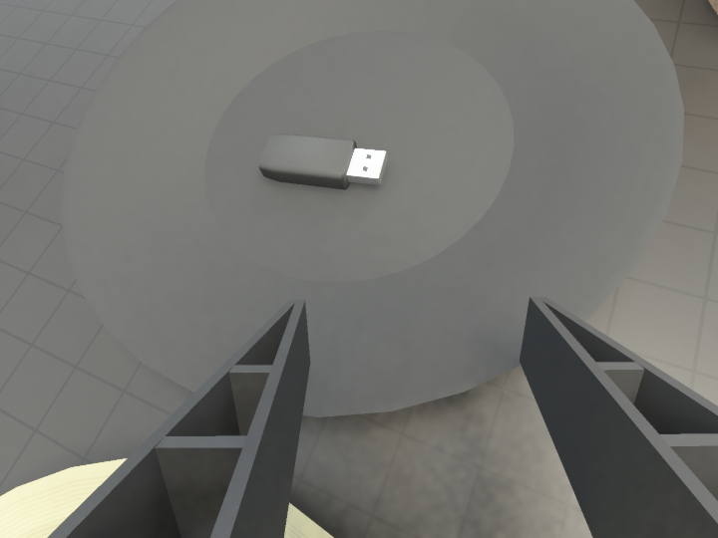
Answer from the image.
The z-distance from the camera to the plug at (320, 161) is 162 mm.
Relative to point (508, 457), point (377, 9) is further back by 76 mm.
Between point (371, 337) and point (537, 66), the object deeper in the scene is point (537, 66).
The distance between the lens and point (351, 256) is 155 mm.
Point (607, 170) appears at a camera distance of 137 mm.
